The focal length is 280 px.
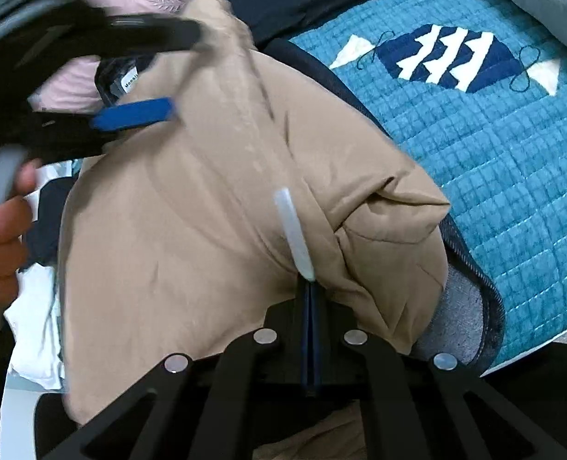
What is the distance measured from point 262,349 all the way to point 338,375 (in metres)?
0.022

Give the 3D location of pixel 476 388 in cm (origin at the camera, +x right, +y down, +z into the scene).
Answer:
(4.6, 4.1, 5.0)

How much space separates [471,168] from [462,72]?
7.1 centimetres

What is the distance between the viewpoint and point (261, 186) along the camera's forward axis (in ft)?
0.346

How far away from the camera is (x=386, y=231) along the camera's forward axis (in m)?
0.095

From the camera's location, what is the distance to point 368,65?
0.577 ft

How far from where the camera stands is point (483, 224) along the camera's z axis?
115 millimetres

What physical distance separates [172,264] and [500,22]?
0.894ft

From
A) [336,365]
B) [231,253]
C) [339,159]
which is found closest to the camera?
[336,365]

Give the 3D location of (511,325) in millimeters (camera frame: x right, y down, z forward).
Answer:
(107, 49, 98)

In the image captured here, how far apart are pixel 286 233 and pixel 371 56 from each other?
163mm

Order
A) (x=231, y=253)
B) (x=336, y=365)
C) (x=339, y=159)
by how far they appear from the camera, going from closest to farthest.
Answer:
(x=336, y=365) < (x=339, y=159) < (x=231, y=253)

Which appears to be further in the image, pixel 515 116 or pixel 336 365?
pixel 515 116

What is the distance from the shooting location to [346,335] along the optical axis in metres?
0.077

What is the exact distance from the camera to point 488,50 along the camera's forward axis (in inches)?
4.88

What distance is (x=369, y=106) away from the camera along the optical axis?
0.549 feet

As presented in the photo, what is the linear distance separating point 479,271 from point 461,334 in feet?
0.108

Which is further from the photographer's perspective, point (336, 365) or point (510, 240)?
point (510, 240)

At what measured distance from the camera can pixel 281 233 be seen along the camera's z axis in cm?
10.5

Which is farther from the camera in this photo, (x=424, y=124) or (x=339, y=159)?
(x=424, y=124)

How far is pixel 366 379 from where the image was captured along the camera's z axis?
2.42 inches

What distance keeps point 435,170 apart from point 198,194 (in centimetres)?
12.2

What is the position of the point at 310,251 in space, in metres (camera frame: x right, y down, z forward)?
(0.009, 0.008, 0.100)
